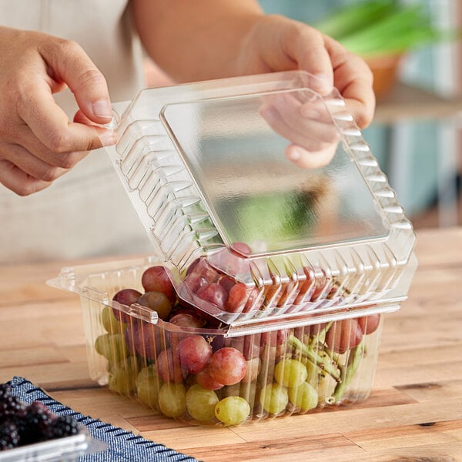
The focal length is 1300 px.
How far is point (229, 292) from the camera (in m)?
0.72
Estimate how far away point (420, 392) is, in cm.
82.5
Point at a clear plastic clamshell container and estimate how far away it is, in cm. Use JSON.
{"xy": [248, 253], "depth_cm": 72.5}
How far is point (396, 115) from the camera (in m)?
1.73
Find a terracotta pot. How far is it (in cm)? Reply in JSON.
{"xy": [384, 72], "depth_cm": 168.1}
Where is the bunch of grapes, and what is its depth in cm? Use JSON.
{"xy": [224, 362], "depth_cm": 73.3}
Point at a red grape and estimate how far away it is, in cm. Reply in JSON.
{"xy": [159, 282], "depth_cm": 78.3}
